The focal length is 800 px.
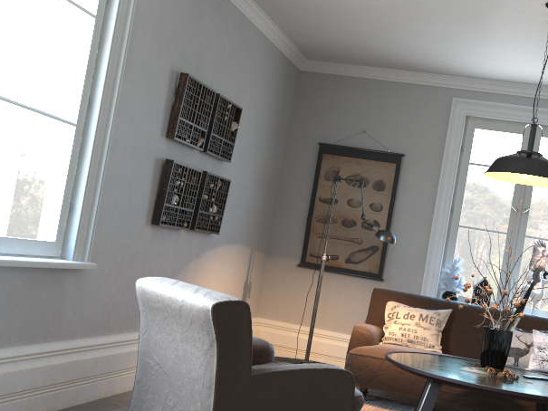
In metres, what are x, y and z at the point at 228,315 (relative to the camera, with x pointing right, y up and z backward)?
(-0.18, -0.43, -3.15)

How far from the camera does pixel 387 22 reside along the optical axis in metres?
5.75

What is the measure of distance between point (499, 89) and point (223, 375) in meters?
4.58

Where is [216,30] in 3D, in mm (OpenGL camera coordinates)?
(-383, 1187, -5529)

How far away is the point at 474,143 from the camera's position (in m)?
6.93

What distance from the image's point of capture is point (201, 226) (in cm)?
562

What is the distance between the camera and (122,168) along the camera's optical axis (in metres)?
4.59

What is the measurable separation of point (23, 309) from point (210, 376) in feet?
3.90

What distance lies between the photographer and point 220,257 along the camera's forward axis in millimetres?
6220

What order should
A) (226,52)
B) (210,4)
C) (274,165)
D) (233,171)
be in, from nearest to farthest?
(210,4) < (226,52) < (233,171) < (274,165)

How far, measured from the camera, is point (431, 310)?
246 inches

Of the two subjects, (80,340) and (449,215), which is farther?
(449,215)

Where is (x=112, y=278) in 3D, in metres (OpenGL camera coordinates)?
(-0.92, -0.42, -4.66)

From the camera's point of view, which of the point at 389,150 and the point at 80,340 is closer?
the point at 80,340

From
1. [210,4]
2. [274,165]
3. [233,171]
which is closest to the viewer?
[210,4]

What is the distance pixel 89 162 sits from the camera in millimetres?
4222

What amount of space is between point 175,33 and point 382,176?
273cm

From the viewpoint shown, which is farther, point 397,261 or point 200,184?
point 397,261

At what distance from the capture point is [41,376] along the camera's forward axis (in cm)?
403

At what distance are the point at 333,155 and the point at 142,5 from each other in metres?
3.02

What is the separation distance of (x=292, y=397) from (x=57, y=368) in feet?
4.74

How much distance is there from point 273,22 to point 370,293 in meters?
2.47

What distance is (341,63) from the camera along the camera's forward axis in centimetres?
722
